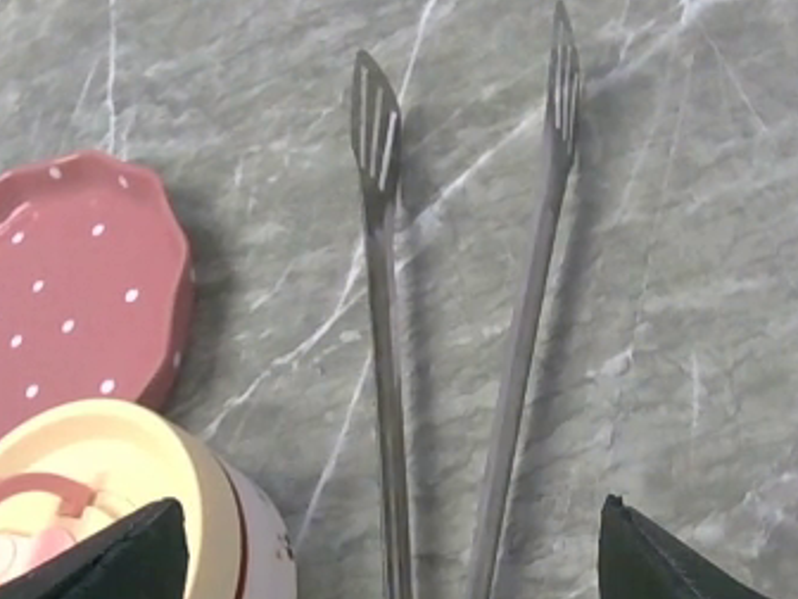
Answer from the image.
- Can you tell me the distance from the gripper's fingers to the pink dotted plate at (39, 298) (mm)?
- The distance separating the pink dotted plate from the fingertips is 337 mm.
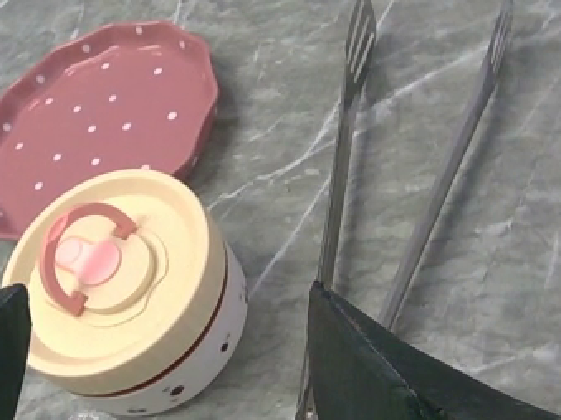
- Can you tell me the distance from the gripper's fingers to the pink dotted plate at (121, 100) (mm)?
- The distance separating the pink dotted plate at (121, 100) from the fingertips is 339 mm.
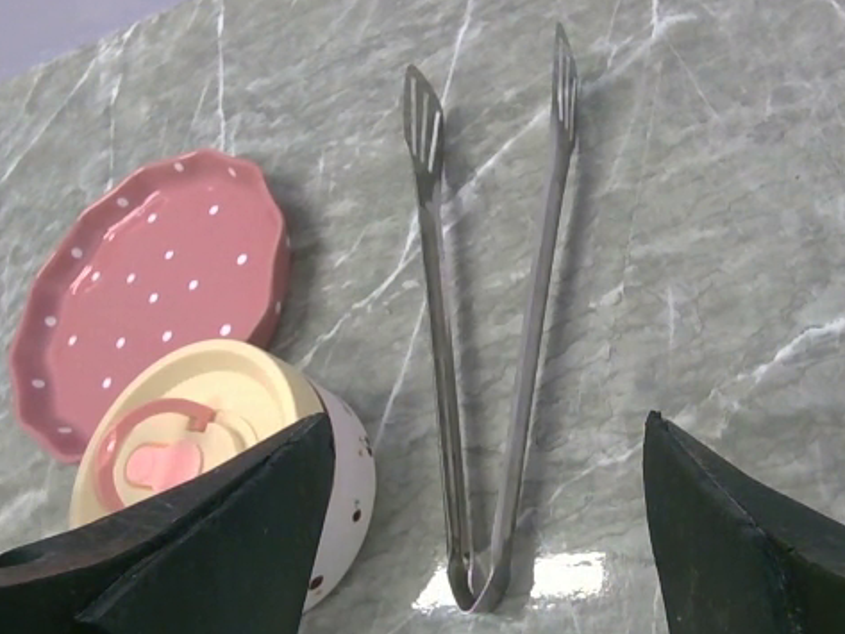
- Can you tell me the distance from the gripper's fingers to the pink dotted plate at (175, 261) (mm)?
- The distance separating the pink dotted plate from the fingertips is 338 mm.
